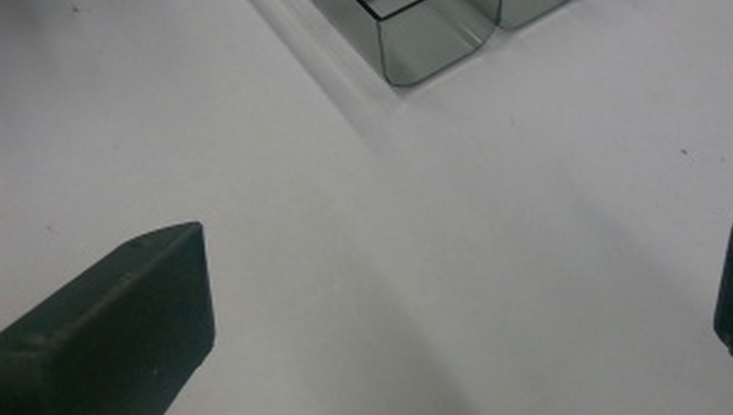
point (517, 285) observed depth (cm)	18.2
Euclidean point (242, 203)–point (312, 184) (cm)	2.9
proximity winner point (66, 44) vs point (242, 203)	point (242, 203)
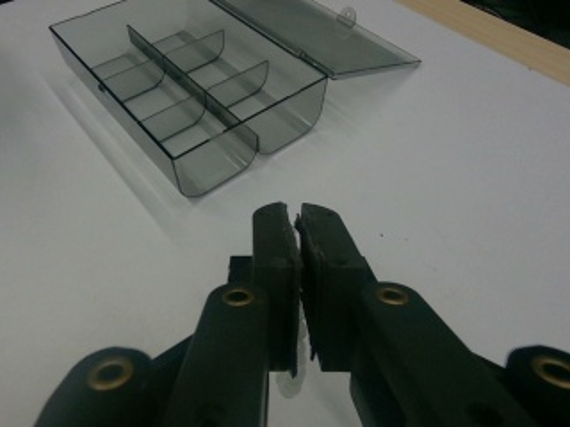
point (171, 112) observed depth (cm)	29.0
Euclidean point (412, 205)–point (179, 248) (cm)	15.0
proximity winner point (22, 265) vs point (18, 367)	point (18, 367)
